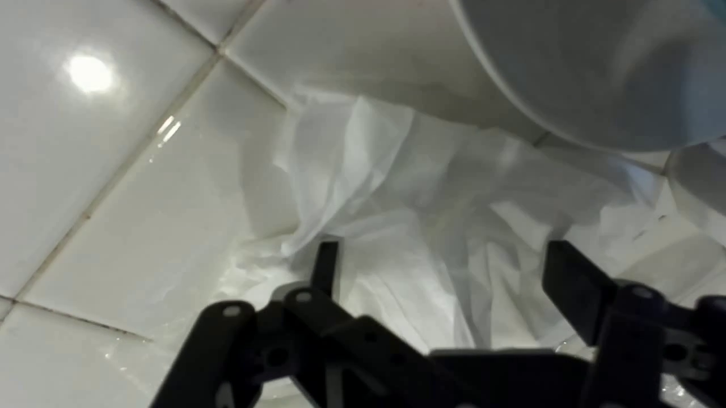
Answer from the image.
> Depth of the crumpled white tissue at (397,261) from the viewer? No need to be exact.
17 centimeters.
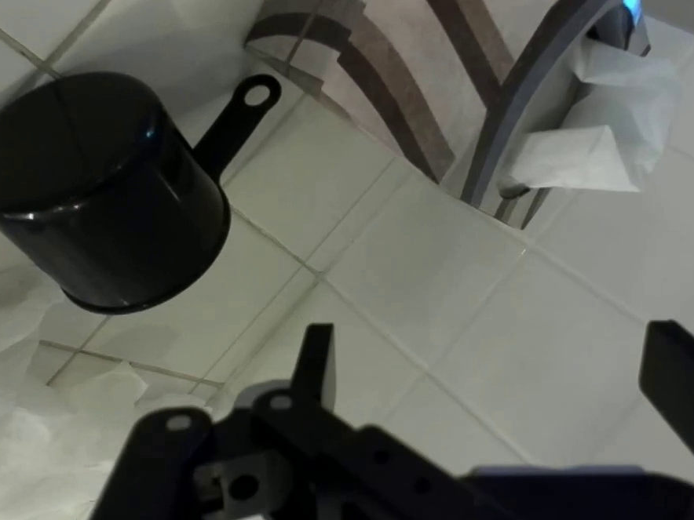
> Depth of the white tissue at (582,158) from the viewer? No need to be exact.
24 centimeters.
